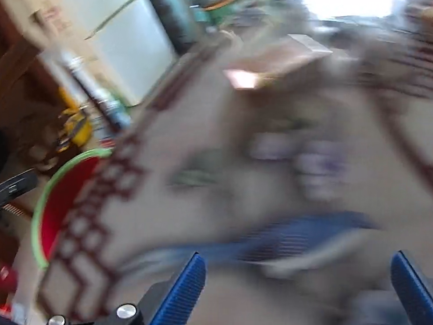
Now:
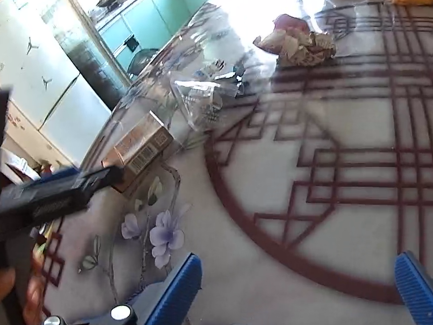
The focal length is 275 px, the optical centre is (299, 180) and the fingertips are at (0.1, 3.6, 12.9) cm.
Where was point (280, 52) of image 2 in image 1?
out of view
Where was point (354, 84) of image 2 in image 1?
out of view
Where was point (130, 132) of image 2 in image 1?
[268, 48]
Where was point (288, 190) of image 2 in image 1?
out of view
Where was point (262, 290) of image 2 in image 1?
out of view
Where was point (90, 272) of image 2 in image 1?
[194, 190]
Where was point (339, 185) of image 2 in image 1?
out of view
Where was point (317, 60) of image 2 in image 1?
out of view
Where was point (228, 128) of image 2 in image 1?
[391, 79]
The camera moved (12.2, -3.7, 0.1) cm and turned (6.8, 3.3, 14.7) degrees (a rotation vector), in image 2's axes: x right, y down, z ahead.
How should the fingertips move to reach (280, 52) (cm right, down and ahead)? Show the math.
Match in image 1: out of view, so can't triangulate
Depth ≈ 27.5 cm
Right of the camera ≈ -2.0 cm
Down from the camera ≈ -13.9 cm
From the fingertips = (right, down, depth) − fingertips = (-2.0, -13.9, 27.5) − (0.1, 3.6, 12.9) = (-2.1, -17.5, 14.6) cm
Is that point where the fingertips would close? no
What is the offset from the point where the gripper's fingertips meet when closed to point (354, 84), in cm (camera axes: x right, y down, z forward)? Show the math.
Match in image 1: out of view, so can't triangulate
Depth ≈ 25.5 cm
Right of the camera ≈ 5.4 cm
Down from the camera ≈ -9.5 cm
From the fingertips = (right, down, depth) − fingertips = (5.4, -9.5, 25.5) − (0.1, 3.6, 12.9) = (5.3, -13.1, 12.6) cm
Is that point where the fingertips would close? no
